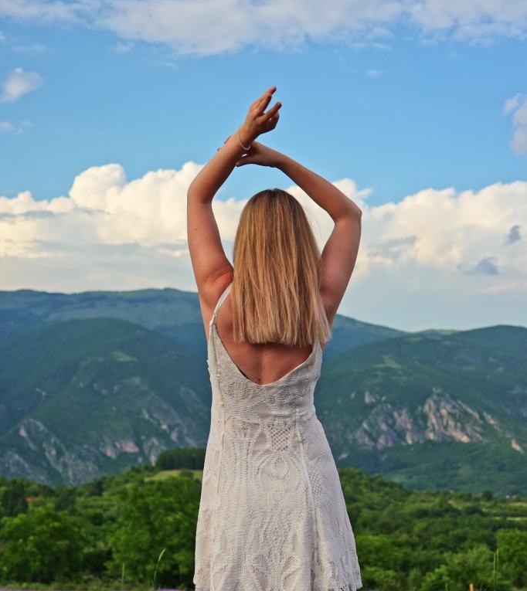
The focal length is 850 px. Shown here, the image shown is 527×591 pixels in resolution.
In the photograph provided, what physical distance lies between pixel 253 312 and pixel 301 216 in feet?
1.24

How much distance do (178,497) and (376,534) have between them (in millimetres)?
18257

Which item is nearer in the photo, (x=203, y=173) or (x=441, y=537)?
(x=203, y=173)

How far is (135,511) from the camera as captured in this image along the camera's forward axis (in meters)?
51.9

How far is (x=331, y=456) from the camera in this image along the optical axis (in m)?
3.00

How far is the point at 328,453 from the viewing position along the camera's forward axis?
304 cm

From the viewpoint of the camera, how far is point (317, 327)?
9.75ft

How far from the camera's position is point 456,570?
41100 mm

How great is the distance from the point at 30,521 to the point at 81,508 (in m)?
22.1

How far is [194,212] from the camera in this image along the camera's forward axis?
3187mm

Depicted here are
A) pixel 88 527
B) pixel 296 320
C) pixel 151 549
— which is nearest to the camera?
pixel 296 320

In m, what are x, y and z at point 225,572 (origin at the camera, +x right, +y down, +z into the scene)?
(-0.13, 0.95, 2.92)

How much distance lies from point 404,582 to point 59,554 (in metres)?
19.3

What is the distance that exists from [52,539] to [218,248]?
4680 centimetres

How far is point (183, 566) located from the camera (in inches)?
1728

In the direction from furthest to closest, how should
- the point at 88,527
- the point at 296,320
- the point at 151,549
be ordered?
the point at 88,527
the point at 151,549
the point at 296,320

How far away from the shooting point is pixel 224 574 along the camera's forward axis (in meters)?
2.92

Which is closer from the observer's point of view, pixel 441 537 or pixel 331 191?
pixel 331 191

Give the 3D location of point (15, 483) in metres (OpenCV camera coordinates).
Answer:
(-22.43, 17.01, 76.95)

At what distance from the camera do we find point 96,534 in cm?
5913

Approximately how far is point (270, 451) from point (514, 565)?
165 feet

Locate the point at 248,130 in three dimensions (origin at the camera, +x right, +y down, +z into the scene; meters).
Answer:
(-0.05, -0.60, 3.09)

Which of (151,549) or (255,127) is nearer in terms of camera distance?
(255,127)
